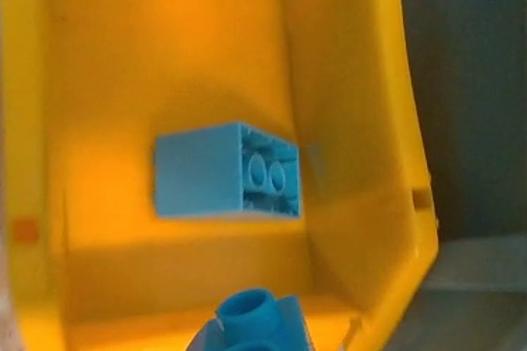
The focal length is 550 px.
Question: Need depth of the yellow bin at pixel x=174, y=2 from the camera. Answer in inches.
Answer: Estimated at 9.0 inches.

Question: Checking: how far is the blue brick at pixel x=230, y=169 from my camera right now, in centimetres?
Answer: Depth: 19.1 centimetres.

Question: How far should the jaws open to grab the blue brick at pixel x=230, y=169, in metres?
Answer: Looks like 0.032 metres.

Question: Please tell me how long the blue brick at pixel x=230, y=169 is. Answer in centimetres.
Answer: It comes to about 5.9 centimetres.

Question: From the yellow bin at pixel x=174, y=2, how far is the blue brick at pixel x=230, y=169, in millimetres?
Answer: ~86 millimetres

